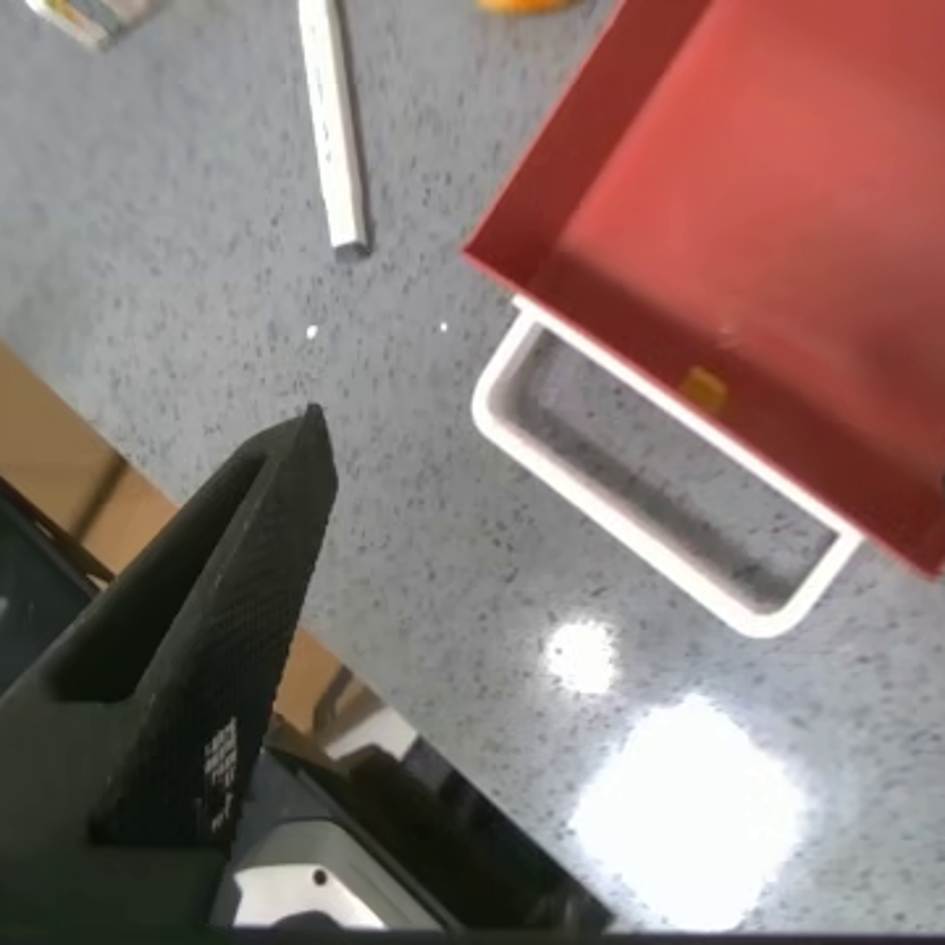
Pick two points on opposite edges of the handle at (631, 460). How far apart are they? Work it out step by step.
Real size ≈ 14.9 cm
Edges: (490, 359), (819, 594)
Apparent size = √((819 − 490)² + (594 − 359)²) = 404 px
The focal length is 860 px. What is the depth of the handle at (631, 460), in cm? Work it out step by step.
Depth = focal length × real size ÷ apparent size = 860 × 14.9 ÷ 404 = 31.7 cm
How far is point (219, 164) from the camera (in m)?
0.41
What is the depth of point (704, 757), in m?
0.33
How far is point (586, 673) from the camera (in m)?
0.35
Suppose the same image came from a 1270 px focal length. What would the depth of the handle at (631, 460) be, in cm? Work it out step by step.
Depth = focal length × real size ÷ apparent size = 1270 × 14.9 ÷ 404 = 46.8 cm
